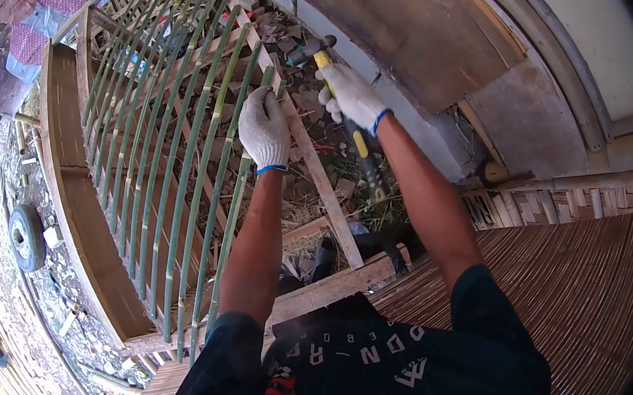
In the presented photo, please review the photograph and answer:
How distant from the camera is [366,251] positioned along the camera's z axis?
575 millimetres

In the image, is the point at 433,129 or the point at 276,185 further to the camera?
the point at 433,129

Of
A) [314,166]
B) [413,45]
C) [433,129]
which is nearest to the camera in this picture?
[314,166]

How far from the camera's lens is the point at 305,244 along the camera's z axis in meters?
1.259

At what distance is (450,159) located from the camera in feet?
3.456

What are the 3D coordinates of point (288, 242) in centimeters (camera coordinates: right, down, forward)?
(-13.9, 22.6, 125.1)

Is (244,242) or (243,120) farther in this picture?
(243,120)

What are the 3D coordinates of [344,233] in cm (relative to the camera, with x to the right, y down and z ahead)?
(5.4, 7.0, 48.4)

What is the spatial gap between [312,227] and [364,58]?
862mm

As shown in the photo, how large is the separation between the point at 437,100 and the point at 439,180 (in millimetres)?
732

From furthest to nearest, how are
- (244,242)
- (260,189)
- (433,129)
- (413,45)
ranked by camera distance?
(433,129) → (413,45) → (260,189) → (244,242)

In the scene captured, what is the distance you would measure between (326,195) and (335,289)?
0.627 feet

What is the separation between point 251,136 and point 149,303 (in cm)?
46.9

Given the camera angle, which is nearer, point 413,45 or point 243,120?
point 243,120

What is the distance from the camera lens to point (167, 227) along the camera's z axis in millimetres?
1176

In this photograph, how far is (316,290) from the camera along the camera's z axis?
49.0 cm

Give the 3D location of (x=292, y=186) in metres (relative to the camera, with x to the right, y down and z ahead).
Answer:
(-0.120, -0.053, 1.246)

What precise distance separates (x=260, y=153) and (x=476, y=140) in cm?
109.5

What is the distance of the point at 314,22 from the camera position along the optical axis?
3.509 feet

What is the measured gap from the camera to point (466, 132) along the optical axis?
3.353ft

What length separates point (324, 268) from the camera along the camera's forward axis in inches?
50.89

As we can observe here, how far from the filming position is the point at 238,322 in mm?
252

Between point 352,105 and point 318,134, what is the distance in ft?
2.987
